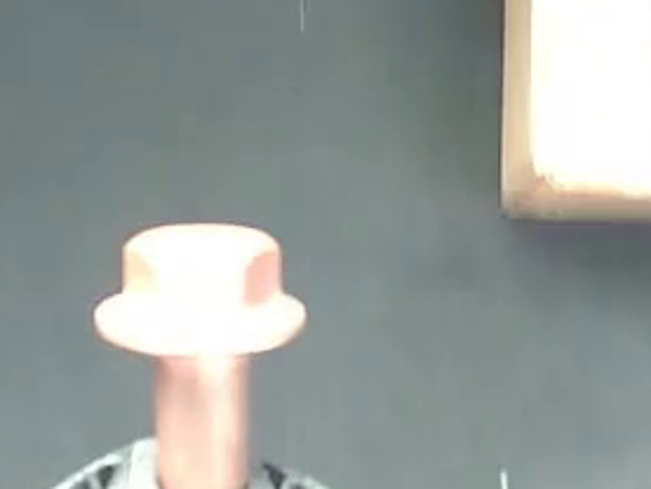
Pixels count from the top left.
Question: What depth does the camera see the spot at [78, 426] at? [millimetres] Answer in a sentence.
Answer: The depth is 274mm.

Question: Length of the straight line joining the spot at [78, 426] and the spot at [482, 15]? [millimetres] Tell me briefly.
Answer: Roughly 157mm.

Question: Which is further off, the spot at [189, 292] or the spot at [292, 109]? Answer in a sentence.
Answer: That would be the spot at [292, 109].

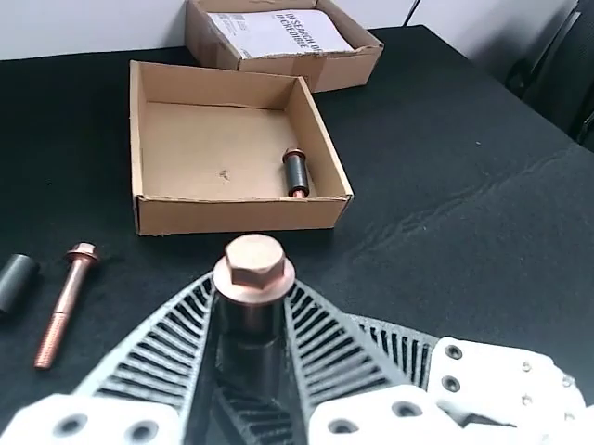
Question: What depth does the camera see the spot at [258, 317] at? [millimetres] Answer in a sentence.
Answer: The depth is 106mm.

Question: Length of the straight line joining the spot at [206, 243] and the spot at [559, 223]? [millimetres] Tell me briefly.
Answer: Roughly 360mm.

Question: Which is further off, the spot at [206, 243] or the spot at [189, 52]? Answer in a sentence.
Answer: That would be the spot at [189, 52].

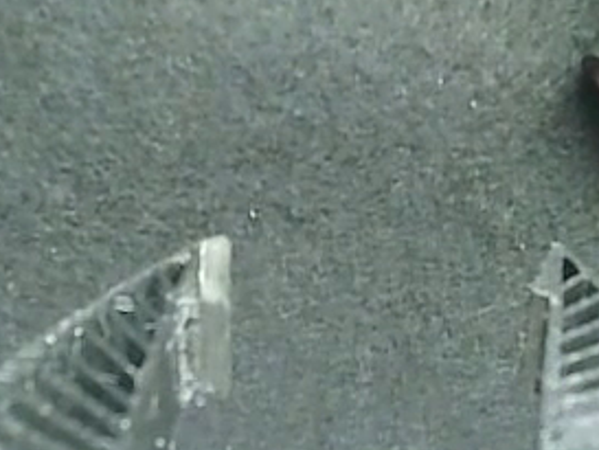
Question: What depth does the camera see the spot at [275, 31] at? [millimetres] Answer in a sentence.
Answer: The depth is 138mm.

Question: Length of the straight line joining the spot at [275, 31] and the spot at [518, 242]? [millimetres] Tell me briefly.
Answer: Roughly 46mm.

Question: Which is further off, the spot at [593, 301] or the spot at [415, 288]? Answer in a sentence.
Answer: That would be the spot at [415, 288].

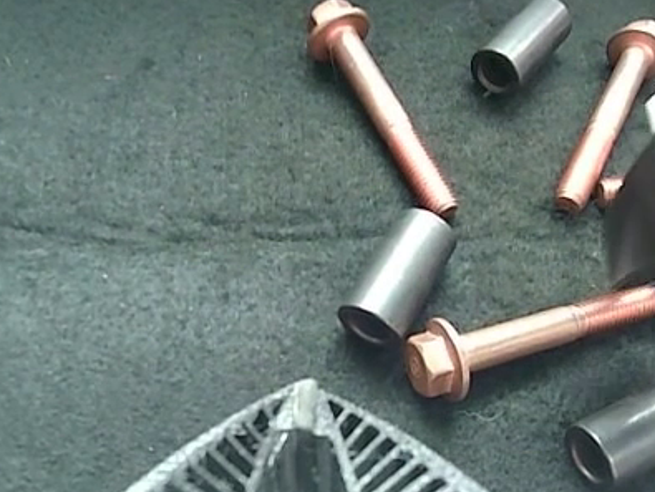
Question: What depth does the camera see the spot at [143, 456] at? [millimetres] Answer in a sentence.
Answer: The depth is 162mm.

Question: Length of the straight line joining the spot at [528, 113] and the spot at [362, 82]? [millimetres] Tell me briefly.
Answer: Roughly 53mm.

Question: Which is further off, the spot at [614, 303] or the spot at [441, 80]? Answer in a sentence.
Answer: That would be the spot at [441, 80].

